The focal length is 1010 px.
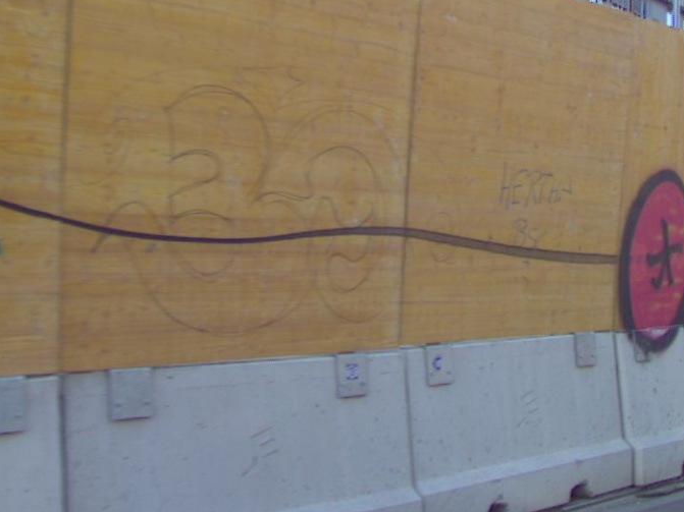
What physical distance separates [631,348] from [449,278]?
6.03ft

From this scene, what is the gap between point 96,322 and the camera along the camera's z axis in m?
4.20

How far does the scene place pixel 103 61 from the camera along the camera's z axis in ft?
13.5

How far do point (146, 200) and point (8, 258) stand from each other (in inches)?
26.0

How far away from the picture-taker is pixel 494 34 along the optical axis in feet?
18.7

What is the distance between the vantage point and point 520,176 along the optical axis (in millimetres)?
5992

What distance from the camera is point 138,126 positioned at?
4251mm

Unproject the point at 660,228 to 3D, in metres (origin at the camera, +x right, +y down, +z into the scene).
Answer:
(2.17, -0.18, 7.03)

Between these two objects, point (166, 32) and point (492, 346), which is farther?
point (492, 346)

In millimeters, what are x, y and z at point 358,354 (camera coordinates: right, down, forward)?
(78, 478, 5133)

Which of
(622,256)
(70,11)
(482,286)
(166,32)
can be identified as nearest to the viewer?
(70,11)

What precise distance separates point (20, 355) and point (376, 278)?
1978 mm

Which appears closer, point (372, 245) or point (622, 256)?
point (372, 245)

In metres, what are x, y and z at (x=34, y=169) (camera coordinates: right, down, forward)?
(-1.22, -0.33, 3.95)

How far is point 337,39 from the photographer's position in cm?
496

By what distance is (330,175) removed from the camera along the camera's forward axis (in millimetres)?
5003

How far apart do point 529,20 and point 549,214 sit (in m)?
1.13

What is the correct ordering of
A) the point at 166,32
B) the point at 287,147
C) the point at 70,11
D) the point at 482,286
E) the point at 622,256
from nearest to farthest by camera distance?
the point at 70,11, the point at 166,32, the point at 287,147, the point at 482,286, the point at 622,256

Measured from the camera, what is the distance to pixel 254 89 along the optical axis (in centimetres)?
467

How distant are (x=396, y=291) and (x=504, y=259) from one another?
35.3 inches

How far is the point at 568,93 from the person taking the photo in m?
6.22

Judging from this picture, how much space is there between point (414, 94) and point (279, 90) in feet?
2.99

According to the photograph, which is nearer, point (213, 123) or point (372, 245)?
point (213, 123)
